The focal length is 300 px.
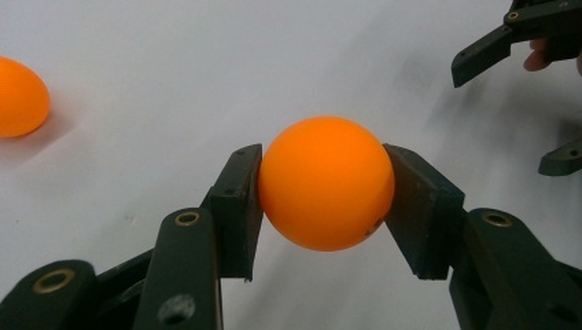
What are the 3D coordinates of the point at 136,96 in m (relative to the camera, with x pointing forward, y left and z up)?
(0.188, 0.098, 0.043)

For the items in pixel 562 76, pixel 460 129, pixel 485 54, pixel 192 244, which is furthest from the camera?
pixel 562 76

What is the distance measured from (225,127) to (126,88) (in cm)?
6.8

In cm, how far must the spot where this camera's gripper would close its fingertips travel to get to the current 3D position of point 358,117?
11.2

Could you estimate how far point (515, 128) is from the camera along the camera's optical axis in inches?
9.17

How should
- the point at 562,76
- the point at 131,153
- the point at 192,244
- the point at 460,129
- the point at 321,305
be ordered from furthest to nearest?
the point at 562,76, the point at 460,129, the point at 131,153, the point at 321,305, the point at 192,244

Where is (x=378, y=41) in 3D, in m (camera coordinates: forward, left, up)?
(0.255, -0.075, 0.106)

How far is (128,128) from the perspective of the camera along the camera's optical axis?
17.6cm

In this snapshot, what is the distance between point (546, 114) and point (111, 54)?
340 millimetres

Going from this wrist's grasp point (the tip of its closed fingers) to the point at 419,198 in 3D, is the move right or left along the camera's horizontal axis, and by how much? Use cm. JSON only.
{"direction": "right", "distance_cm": 2.4}

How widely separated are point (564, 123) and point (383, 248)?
0.208m

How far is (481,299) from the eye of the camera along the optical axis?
0.066 m

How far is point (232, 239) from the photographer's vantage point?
76mm

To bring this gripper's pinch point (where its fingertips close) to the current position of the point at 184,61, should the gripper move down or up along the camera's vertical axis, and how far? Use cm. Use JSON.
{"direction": "up", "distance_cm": 7.5}

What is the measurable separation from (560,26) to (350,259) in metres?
0.183

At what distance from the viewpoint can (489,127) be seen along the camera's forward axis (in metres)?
0.229

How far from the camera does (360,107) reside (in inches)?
8.49

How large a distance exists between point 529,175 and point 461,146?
5.2cm

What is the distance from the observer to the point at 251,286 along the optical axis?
14.6 centimetres

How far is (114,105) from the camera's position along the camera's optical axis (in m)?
0.182

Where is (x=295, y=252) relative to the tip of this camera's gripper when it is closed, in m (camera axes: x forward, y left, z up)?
(0.047, 0.007, -0.044)

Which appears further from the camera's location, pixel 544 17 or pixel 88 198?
pixel 544 17

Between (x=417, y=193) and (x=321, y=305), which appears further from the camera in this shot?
(x=321, y=305)

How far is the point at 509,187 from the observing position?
0.204 meters

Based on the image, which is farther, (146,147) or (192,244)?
(146,147)

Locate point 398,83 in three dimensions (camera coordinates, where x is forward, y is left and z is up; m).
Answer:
(0.235, -0.085, 0.065)

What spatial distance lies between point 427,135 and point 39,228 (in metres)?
0.237
